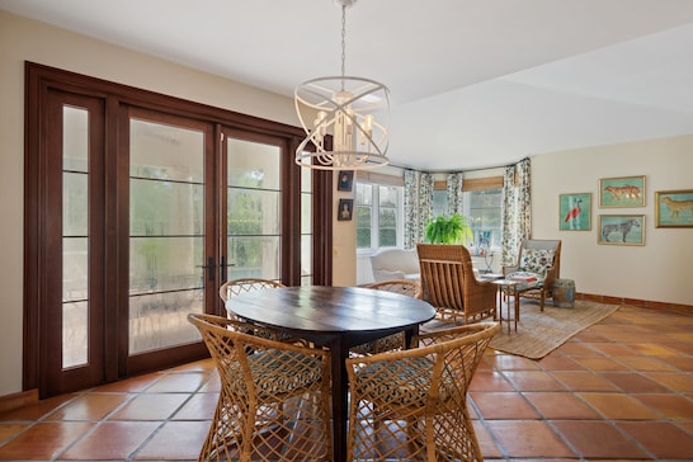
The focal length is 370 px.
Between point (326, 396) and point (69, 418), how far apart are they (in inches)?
68.0

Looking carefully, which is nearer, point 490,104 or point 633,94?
point 633,94

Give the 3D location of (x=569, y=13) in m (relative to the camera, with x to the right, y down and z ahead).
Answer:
(1.39, -1.36, 2.27)

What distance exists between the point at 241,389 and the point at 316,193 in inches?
104

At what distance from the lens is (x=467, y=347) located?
5.05 ft

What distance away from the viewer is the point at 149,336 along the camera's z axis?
3137 millimetres

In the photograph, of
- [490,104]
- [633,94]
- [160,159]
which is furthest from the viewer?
[490,104]

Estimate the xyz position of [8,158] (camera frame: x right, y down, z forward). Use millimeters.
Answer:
(-2146, -464, 2459)

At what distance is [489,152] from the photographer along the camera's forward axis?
6574mm

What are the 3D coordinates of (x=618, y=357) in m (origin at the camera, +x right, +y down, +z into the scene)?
(2.51, 1.16, 3.30)

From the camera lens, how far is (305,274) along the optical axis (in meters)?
4.06

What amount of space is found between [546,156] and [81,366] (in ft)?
22.8

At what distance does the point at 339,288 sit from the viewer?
278 centimetres

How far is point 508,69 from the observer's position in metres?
3.09

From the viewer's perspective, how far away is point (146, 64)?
9.95 feet

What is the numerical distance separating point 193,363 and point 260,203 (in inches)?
62.2

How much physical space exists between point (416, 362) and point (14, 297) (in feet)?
8.48

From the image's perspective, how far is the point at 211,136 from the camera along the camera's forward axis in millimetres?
3420

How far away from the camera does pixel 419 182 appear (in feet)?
25.7

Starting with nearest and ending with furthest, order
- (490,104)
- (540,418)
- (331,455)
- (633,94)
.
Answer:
(331,455), (540,418), (633,94), (490,104)

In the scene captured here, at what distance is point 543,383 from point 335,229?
2492mm

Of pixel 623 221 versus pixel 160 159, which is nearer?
pixel 160 159

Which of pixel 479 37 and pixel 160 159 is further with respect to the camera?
pixel 160 159
